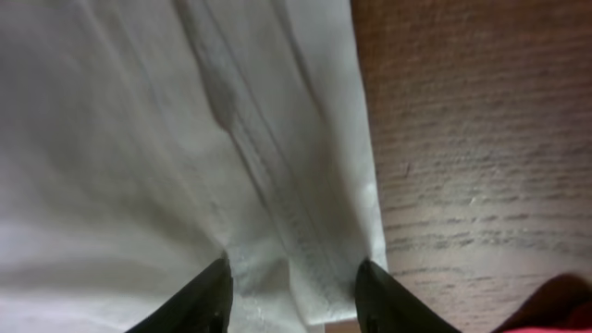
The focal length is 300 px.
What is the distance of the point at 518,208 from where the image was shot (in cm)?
8.5

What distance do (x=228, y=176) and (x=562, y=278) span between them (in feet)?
0.354

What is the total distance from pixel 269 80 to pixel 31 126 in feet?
0.234

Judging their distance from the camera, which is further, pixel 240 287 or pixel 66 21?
pixel 240 287

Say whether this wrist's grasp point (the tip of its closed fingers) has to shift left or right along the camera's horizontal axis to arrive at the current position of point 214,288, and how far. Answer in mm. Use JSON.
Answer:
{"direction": "left", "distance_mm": 20}

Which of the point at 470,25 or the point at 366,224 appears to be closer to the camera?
the point at 470,25

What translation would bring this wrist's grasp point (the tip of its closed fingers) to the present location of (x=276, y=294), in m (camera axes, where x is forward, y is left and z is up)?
(0.008, 0.006, -0.009)

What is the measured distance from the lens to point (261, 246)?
0.095 m

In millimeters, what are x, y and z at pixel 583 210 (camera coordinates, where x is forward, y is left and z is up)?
(83, -81, -13)

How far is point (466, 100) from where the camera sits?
0.075 m

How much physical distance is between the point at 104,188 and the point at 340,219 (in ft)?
0.241

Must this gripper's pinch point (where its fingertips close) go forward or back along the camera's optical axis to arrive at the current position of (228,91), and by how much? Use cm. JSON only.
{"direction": "back", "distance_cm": 1.8}

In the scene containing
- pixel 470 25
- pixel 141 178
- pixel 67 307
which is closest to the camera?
pixel 470 25

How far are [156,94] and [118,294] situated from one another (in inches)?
3.13

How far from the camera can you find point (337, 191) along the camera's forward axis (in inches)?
3.40

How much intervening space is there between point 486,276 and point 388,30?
0.267 feet

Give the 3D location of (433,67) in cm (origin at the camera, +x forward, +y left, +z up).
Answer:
(7.2, -3.4, 2.4)

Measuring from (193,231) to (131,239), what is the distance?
2.2 centimetres

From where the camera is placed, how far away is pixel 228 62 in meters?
0.074

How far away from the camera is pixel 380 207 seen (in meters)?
0.089

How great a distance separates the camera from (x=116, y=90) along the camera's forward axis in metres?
0.079

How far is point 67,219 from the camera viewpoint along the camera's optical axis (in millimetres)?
97

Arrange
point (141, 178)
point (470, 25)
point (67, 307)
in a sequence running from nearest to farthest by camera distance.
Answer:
point (470, 25) < point (141, 178) < point (67, 307)

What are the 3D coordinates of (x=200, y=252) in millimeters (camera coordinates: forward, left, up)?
(99, 31, -29)

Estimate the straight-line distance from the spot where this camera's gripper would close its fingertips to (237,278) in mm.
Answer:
20

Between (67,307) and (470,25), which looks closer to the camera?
(470,25)

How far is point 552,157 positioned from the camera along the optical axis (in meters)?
0.078
